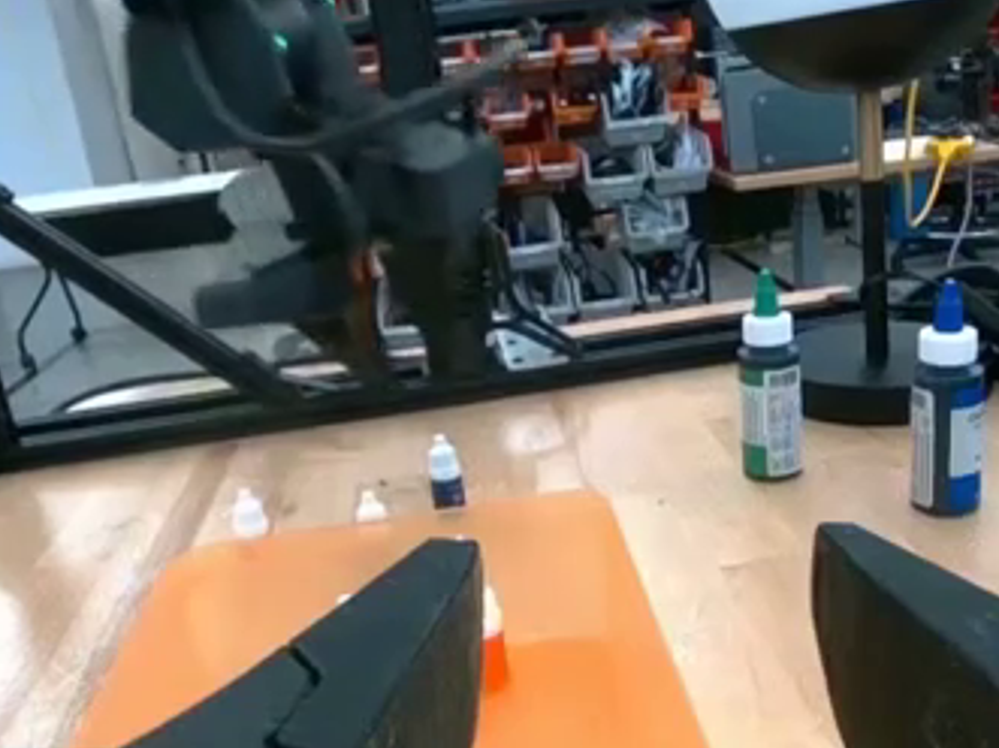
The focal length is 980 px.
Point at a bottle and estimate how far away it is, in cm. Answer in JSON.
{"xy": [952, 387], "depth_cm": 47.8}
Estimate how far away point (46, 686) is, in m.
0.450
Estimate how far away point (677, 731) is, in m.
0.369
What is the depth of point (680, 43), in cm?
228.0
